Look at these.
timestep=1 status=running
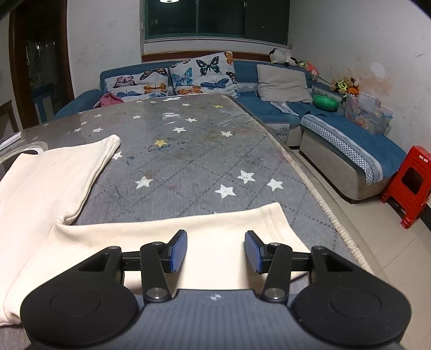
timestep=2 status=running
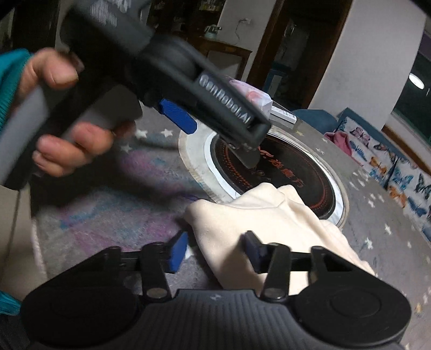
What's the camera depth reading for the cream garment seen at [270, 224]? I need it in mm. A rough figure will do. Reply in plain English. The distance between the lens and the cream garment seen at [270, 224] is 169mm.
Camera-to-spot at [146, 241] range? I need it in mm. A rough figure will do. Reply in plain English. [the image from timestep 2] Measured from the camera, the spot at [146, 241] is 166mm away.
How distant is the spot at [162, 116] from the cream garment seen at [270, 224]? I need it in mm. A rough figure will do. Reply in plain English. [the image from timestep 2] The distance from the cream garment seen at [270, 224] to the spot at [162, 116] is 272mm.
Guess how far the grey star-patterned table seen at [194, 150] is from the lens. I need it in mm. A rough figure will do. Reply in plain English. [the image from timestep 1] The camera is separated from the grey star-patterned table seen at [194, 150] by 300mm.
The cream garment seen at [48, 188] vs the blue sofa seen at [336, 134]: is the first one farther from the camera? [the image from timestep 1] no
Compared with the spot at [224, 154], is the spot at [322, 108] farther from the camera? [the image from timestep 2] yes
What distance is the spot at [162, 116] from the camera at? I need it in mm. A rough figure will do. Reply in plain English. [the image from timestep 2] The spot at [162, 116] lies at roughly 338mm from the camera.
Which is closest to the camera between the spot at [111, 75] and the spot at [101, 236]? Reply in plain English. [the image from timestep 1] Comparing the spot at [111, 75] with the spot at [101, 236], the nearer to the camera is the spot at [101, 236].
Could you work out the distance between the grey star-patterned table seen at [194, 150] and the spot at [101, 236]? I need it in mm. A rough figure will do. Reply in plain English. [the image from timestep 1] The distance from the grey star-patterned table seen at [194, 150] to the spot at [101, 236] is 189mm.
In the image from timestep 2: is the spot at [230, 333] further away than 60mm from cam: no
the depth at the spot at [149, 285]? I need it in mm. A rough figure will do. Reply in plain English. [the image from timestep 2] The spot at [149, 285] is at a depth of 61mm.
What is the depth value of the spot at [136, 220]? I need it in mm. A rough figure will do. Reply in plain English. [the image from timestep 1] Relative to the camera, the spot at [136, 220] sits at a depth of 190mm.
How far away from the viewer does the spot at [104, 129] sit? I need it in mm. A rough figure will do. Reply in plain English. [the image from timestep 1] The spot at [104, 129] has a depth from the camera of 377mm.
